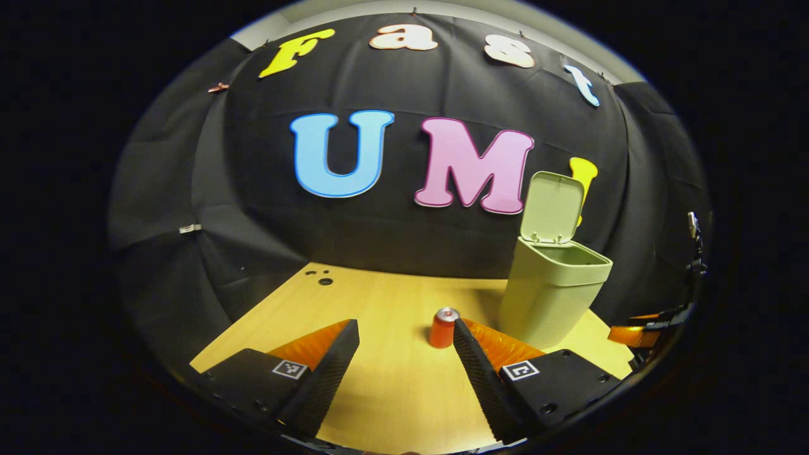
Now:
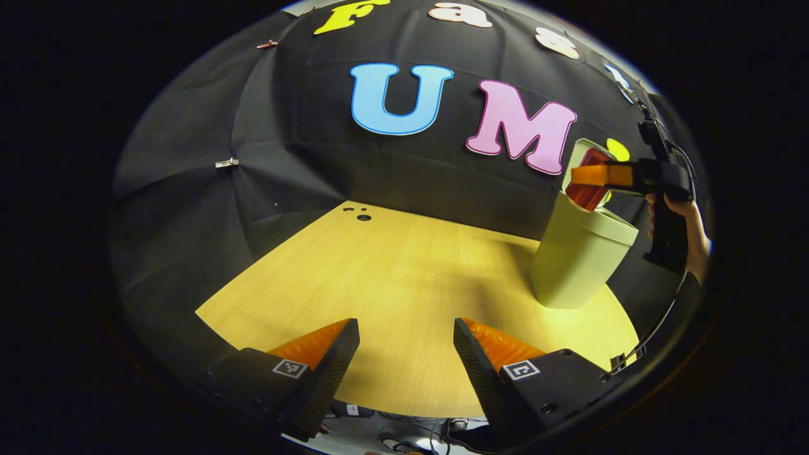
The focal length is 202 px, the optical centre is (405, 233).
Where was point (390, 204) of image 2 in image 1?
[352, 264]
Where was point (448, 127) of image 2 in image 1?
[395, 180]
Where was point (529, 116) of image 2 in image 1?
[480, 153]
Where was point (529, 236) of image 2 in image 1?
[498, 276]
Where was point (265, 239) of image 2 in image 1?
[238, 302]
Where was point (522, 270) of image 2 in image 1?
[490, 318]
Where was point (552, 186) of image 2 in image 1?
[513, 225]
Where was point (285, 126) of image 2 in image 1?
[241, 189]
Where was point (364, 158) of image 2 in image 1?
[317, 221]
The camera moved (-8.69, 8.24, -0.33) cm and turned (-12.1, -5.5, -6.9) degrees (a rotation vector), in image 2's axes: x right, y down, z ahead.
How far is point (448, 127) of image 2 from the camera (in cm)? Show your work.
Same point in image 1: (395, 180)
Lens distortion: too large to triangulate
Depth by eye ≈ 55.8 cm
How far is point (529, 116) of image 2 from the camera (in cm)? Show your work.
Same point in image 1: (480, 153)
Lens distortion: too large to triangulate
Depth by eye ≈ 45.5 cm
